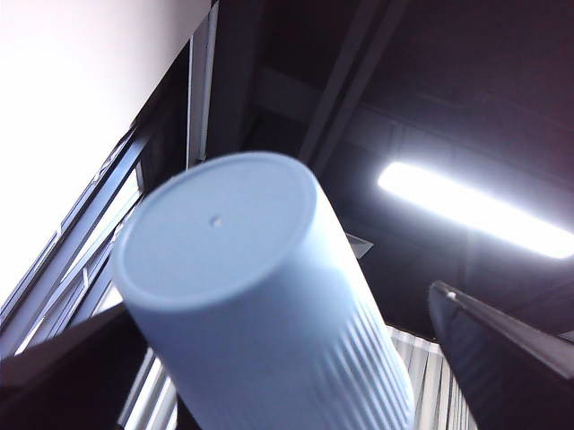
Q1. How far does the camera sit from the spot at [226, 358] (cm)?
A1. 8.7 cm

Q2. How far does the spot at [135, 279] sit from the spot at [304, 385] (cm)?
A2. 4.4 cm

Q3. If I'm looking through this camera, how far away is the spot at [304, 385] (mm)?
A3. 92 mm

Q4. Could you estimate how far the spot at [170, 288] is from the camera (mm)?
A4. 85 mm

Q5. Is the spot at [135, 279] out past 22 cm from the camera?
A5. No

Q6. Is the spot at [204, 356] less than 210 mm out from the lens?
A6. Yes

